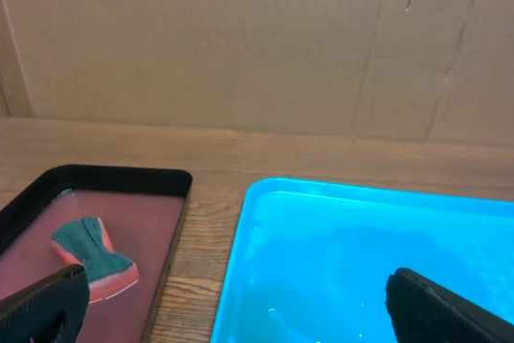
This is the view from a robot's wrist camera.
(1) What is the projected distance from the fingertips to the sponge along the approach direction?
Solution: About 16.2 centimetres
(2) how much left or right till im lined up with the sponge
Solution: Left by 14.9 centimetres
